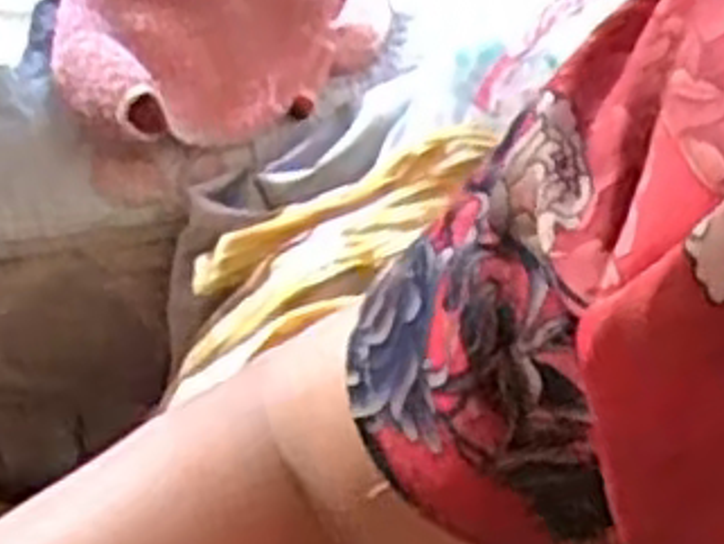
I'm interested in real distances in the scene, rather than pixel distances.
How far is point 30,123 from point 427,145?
0.657ft

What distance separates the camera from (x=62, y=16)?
0.676 metres

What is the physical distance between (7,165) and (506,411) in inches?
17.00

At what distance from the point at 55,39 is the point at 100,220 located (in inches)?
3.72

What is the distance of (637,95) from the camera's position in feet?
0.851

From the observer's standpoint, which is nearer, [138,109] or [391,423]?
[391,423]

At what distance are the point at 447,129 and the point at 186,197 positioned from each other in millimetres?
156

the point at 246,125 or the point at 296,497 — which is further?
the point at 246,125

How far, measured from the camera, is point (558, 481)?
0.951 feet

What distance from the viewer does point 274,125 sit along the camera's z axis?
700 mm

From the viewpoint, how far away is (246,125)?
699mm

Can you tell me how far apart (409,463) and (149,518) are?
0.198ft

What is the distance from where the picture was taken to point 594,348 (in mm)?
227

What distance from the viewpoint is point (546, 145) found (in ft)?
0.895

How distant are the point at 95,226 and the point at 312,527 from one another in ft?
1.227

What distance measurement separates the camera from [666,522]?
0.256 m

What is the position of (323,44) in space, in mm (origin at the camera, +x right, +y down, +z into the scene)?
(-21, -122, 710)

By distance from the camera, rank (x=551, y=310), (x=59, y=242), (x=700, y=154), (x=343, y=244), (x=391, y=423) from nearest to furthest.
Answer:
(x=700, y=154) → (x=551, y=310) → (x=391, y=423) → (x=343, y=244) → (x=59, y=242)

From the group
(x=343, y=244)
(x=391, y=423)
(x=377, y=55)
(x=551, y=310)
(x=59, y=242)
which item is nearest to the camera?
(x=551, y=310)

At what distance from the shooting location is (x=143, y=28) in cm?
68.6

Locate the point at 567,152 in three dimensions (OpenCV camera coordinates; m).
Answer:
(0.041, -0.024, 0.271)

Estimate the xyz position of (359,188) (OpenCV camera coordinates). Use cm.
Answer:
(-0.1, -3.9, 62.2)

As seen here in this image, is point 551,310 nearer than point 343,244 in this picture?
Yes
